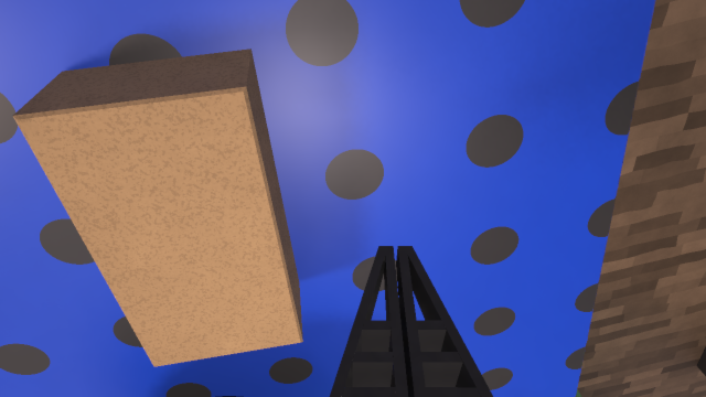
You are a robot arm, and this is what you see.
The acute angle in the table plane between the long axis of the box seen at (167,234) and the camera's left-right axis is 86 deg.
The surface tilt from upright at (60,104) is 0 deg.
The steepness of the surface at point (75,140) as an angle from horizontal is 0 deg.
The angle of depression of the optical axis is 54 deg.
